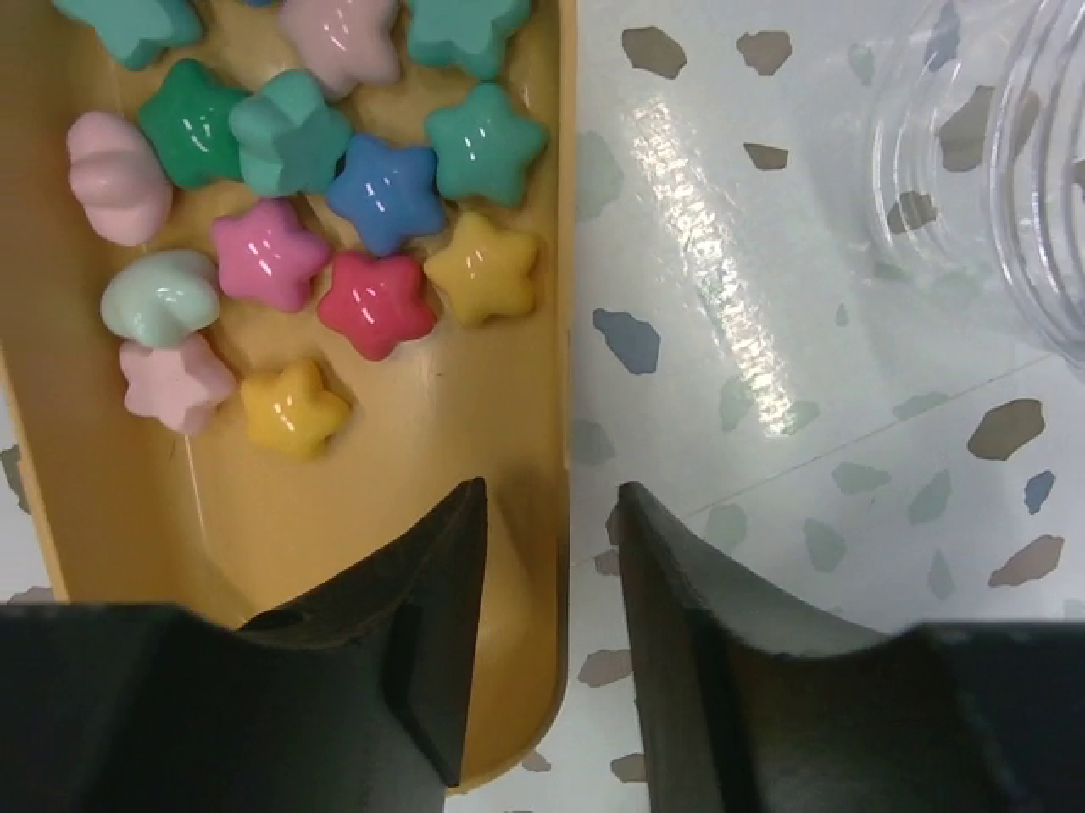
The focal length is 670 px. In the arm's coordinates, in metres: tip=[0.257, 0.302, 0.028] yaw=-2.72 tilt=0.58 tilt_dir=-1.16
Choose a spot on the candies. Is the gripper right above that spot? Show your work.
Candies: at (382, 195)
Spot straight below the gripper: (549, 475)
Offset right in the picture ~ -0.033 m
Offset up in the picture ~ 0.064 m
Picture right, in the arm's axes = (cos(yaw), sin(yaw)) = (cos(-2.72), sin(-2.72)) = (-0.912, -0.409)
Picture up, in the arm's axes = (-sin(yaw), cos(yaw)) = (0.409, -0.912)
Move = offset right * picture right + offset up * picture up = -0.033 * (-0.912, -0.409) + 0.064 * (0.409, -0.912) = (0.056, -0.045) m
Goal = tip + move = (0.257, 0.302) + (0.056, -0.045) = (0.313, 0.257) m
Distance to move = sqrt(0.056**2 + (-0.045)**2) = 0.072 m
Lined up (within 0.02 m)? 0.072 >= 0.02, so no
